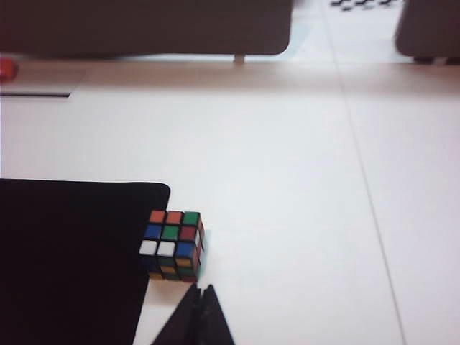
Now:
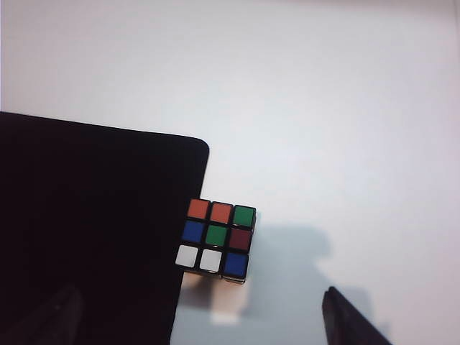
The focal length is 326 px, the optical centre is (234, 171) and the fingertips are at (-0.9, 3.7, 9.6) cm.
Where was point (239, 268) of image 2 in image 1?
[187, 252]
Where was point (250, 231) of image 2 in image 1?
[196, 228]
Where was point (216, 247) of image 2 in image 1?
[170, 239]
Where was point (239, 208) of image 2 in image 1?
[188, 213]
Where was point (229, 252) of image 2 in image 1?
[180, 242]
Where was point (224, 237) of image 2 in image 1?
[176, 232]
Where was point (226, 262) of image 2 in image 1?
[177, 248]
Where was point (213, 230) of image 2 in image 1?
[168, 228]
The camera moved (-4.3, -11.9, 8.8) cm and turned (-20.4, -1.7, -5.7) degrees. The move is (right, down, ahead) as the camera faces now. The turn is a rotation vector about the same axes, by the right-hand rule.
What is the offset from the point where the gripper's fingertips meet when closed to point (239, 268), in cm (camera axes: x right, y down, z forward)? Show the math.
Same point in image 1: (187, 252)
Lens distortion: small
Without the rotation = (187, 252) rotated by (20.4, 1.7, 5.7) degrees = (196, 130)
Disparity in y = 130 - 268 = -138 px
Pixels from centre = 130 - 171 = -41 px
Depth = (focal length · move down - pixels from centre · move ahead) / disparity = (326 · (-11.9) - (-41) · 8.8) / (-138) = (-3879.4 - (-360.8)) / (-138) = -3518.6 / (-138) = 25.5 cm
Right of the camera = (x - centre x) · depth / focal length = (239 - 234) · 25.5 / 326 = 0.4 cm
Down from the camera = (y - centre y) · depth / focal length = (268 - 171) · 25.5 / 326 = 7.6 cm
Offset = (right, down, depth) - fingertips = (0.4, 7.6, 25.5) - (-0.9, 3.7, 9.6) = (1.3, 3.9, 15.9) cm
If I closed now, would that point be between the fingertips? no
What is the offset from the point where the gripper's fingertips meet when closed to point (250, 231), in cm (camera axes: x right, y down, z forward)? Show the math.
Same point in image 1: (196, 228)
Lens distortion: small
Without the rotation = (196, 228) rotated by (20.4, 1.7, 5.7) degrees = (206, 107)
Disparity in y = 107 - 231 = -124 px
Pixels from centre = 107 - 171 = -64 px
Depth = (focal length · move down - pixels from centre · move ahead) / disparity = (326 · (-11.9) - (-64) · 8.8) / (-124) = (-3879.4 - (-563.2)) / (-124) = -3316.2 / (-124) = 26.7 cm
Right of the camera = (x - centre x) · depth / focal length = (250 - 234) · 26.7 / 326 = 1.3 cm
Down from the camera = (y - centre y) · depth / focal length = (231 - 171) · 26.7 / 326 = 4.9 cm
Offset = (right, down, depth) - fingertips = (1.3, 4.9, 26.7) - (-0.9, 3.7, 9.6) = (2.2, 1.2, 17.1) cm
If I closed now, would that point be between the fingertips? no
